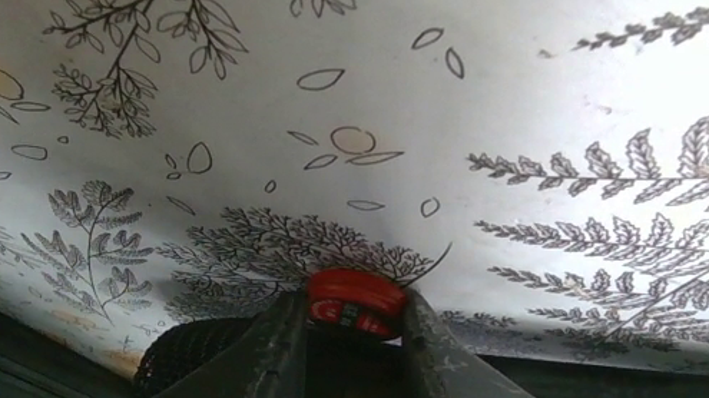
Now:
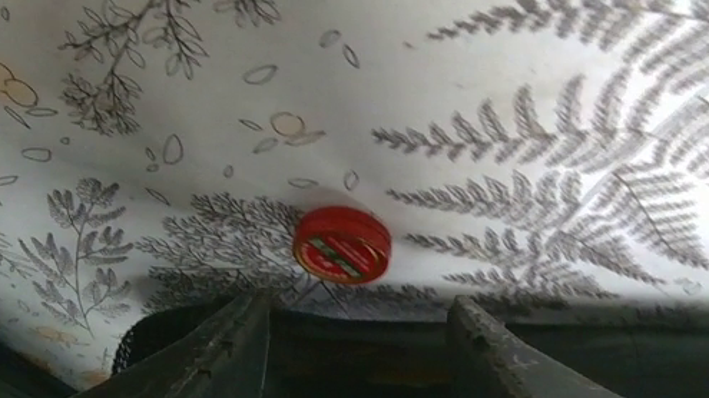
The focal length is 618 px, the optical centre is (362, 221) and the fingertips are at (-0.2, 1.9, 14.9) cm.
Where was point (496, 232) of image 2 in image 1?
[610, 273]
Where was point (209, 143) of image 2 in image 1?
[247, 155]
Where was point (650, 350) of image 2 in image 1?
out of view
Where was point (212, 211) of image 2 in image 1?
[248, 225]
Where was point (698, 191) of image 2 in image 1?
out of view
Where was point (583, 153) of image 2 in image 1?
out of view
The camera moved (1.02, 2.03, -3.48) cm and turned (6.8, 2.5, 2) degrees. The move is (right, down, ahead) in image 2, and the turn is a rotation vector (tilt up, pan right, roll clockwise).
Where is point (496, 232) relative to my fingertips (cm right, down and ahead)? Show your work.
Same point in image 1: (610, 273)
Lens distortion: small
With the camera's turn undone = (610, 273) rotated by (-6.8, -2.5, -2) degrees = (586, 338)
Disparity in y = 338 − 232 = 106 px
Pixels from centre = 338 − 221 = 117 px
Depth = (focal length × move down − pixels from centre × move ahead) ÷ disparity = (618 × 2.03 − 117 × (-3.48)) ÷ 106 = (1254.54 − (-407.16)) ÷ 106 = 1661.7 ÷ 106 = 15.7 cm
Right of the camera = (x − centre x) × depth ÷ focal length = (496 − 362) × 15.7 ÷ 618 = 3.4 cm
Down from the camera = (y − centre y) × depth ÷ focal length = (232 − 221) × 15.7 ÷ 618 = 0.3 cm
Offset = (right, down, depth) − fingertips = (3.4, 0.3, 15.7) − (-0.2, 1.9, 14.9) = (3.6, -1.6, 0.8) cm
Is that point where the fingertips would close? no
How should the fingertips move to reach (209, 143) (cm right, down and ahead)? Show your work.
Same point in image 1: (247, 155)
Lens distortion: small
With the camera's turn undone = (247, 155) rotated by (-6.8, -2.5, -2) degrees = (219, 233)
Disparity in y = 233 − 143 = 90 px
Pixels from centre = 233 − 221 = 12 px
Depth = (focal length × move down − pixels from centre × move ahead) ÷ disparity = (618 × 2.03 − 12 × (-3.48)) ÷ 90 = (1254.54 − (-41.76)) ÷ 90 = 1296.3 ÷ 90 = 14.4 cm
Right of the camera = (x − centre x) × depth ÷ focal length = (209 − 362) × 14.4 ÷ 618 = -3.6 cm
Down from the camera = (y − centre y) × depth ÷ focal length = (143 − 221) × 14.4 ÷ 618 = -1.8 cm
Offset = (right, down, depth) − fingertips = (-3.6, -1.8, 14.4) − (-0.2, 1.9, 14.9) = (-3.4, -3.7, -0.5) cm
Is that point where the fingertips would close? no
